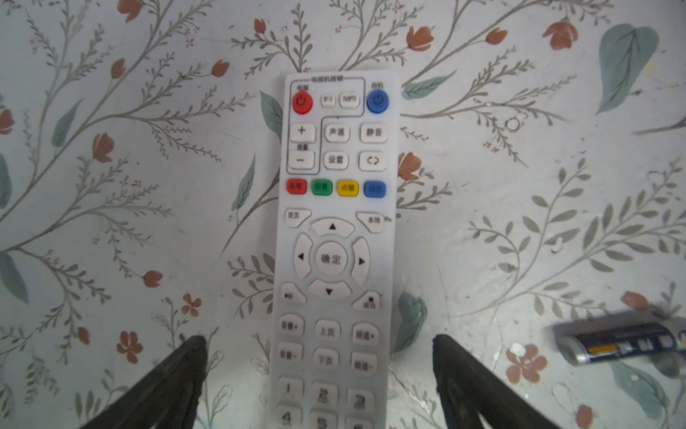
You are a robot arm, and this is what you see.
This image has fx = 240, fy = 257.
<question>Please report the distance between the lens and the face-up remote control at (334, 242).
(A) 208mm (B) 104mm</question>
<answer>(B) 104mm</answer>
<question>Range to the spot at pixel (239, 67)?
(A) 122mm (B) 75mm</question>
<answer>(A) 122mm</answer>
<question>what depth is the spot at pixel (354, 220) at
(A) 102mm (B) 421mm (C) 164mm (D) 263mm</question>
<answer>(A) 102mm</answer>
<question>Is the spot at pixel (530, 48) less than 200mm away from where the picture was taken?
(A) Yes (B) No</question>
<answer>(A) Yes</answer>
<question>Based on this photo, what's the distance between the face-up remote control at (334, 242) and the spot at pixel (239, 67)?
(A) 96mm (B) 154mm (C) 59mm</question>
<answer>(A) 96mm</answer>
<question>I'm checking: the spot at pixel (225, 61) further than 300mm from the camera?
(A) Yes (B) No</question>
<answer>(B) No</answer>
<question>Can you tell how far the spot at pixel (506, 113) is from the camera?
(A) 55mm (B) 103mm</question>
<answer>(B) 103mm</answer>
